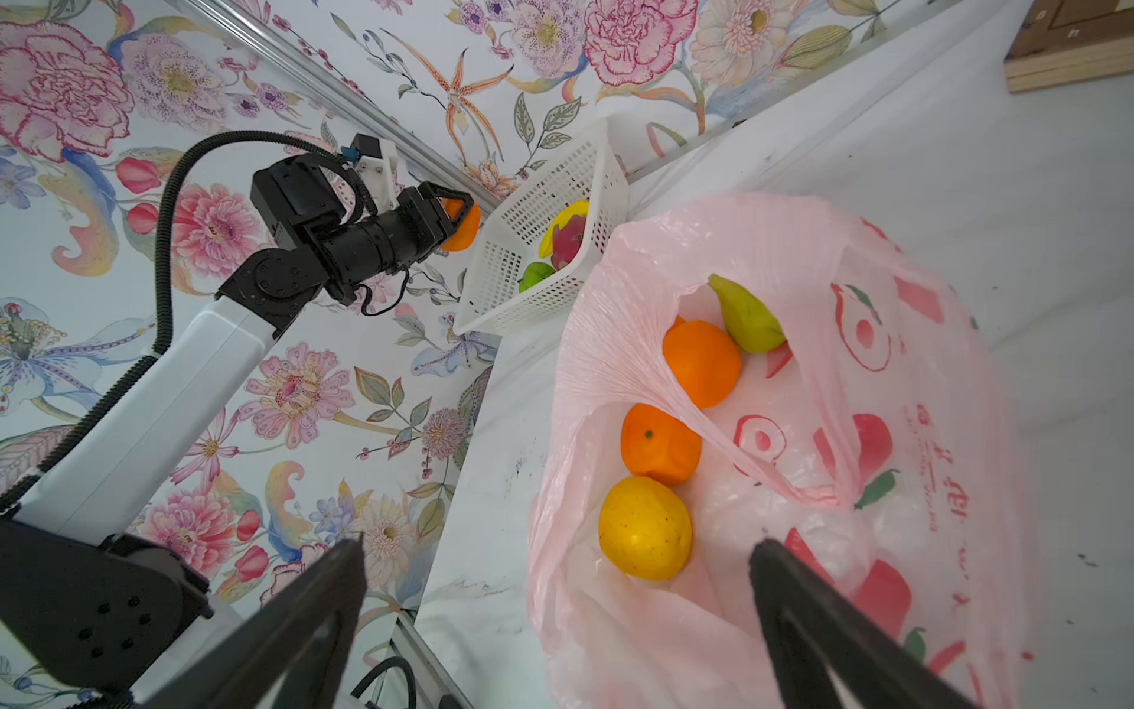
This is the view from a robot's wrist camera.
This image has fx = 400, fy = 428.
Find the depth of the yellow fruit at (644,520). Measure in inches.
That's 13.1 in.

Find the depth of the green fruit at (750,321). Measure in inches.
That's 13.2 in.

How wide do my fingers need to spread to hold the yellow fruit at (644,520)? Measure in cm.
My estimate is 7.7 cm.

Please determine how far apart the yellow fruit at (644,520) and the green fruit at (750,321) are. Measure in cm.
Approximately 18.1 cm.

